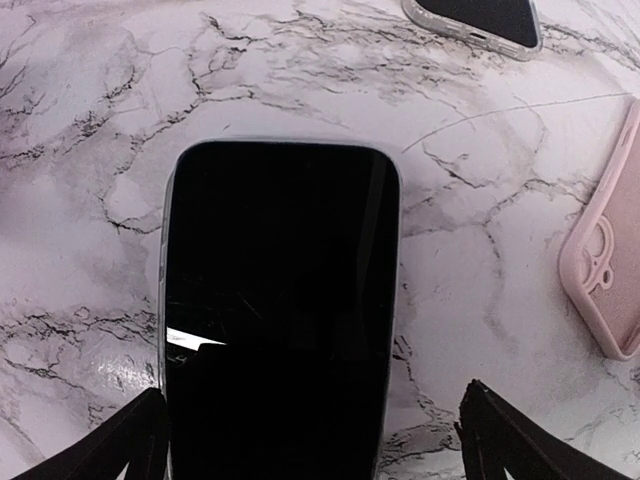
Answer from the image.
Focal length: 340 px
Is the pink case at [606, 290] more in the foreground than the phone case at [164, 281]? No.
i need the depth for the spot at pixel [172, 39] 5.0 inches.
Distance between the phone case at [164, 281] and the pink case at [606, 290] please 7.5 inches.
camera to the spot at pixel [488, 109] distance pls 5.1 inches.
